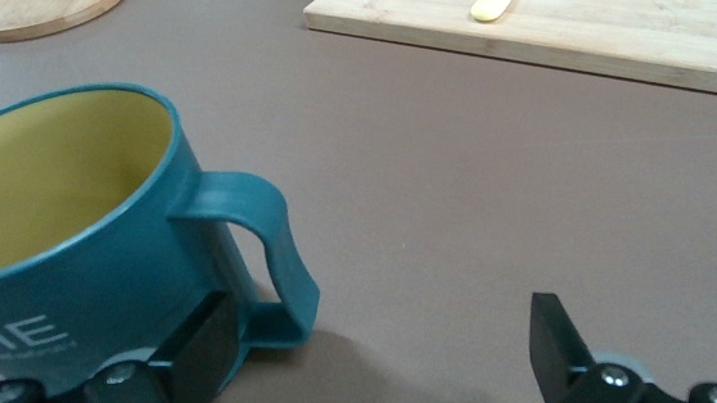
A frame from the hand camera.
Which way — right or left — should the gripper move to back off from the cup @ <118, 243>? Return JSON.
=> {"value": "right"}
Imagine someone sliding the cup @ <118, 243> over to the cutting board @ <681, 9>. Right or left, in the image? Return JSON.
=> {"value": "right"}
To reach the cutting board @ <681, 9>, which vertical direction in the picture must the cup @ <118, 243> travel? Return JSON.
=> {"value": "up"}
